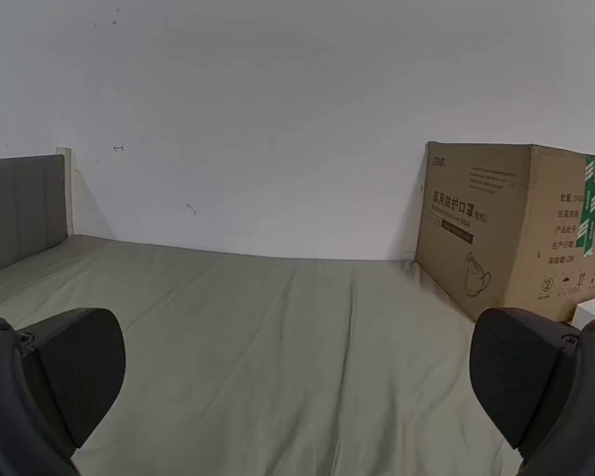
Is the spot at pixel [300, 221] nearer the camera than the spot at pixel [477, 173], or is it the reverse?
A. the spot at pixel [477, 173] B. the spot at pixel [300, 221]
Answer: A. the spot at pixel [477, 173]
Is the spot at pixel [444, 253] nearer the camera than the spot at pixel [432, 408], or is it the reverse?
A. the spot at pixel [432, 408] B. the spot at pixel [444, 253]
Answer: A. the spot at pixel [432, 408]
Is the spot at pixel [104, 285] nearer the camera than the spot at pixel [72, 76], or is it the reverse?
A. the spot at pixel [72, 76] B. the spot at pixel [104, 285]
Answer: B. the spot at pixel [104, 285]
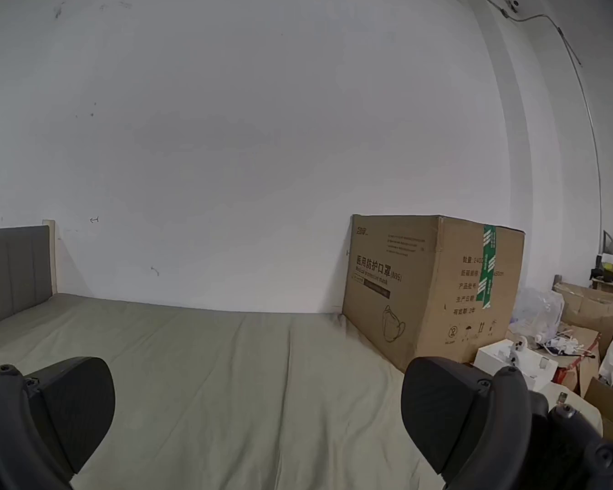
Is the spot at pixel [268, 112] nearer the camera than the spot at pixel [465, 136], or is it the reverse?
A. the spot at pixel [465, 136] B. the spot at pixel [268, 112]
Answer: B. the spot at pixel [268, 112]
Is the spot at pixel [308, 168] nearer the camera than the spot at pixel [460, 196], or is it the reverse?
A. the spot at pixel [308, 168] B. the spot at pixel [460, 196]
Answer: A. the spot at pixel [308, 168]
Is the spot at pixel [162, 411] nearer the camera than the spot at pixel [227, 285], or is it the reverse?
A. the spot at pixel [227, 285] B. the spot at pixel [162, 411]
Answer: B. the spot at pixel [162, 411]
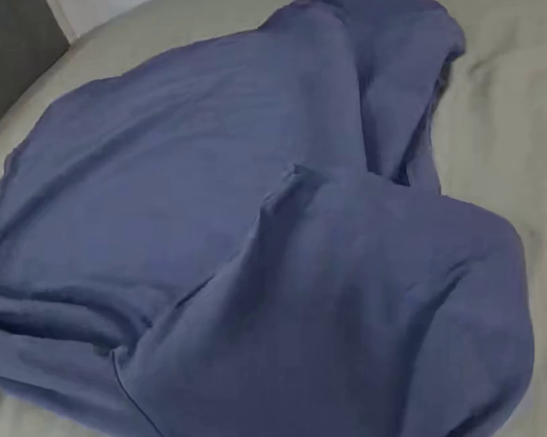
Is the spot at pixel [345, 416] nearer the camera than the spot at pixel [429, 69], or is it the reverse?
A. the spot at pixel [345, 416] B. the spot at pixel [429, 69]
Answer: A. the spot at pixel [345, 416]
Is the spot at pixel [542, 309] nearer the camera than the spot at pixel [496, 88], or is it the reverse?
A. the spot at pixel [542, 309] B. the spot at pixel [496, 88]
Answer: A. the spot at pixel [542, 309]
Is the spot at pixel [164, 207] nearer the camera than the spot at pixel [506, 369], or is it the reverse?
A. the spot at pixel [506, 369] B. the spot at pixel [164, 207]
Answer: A. the spot at pixel [506, 369]
